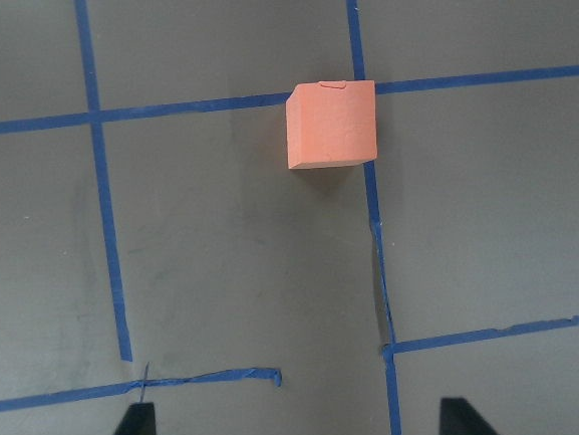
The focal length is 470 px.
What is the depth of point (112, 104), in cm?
40.0
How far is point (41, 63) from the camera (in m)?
0.39
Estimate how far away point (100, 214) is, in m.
0.41
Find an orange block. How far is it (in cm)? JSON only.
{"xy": [330, 115], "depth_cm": 35.8}
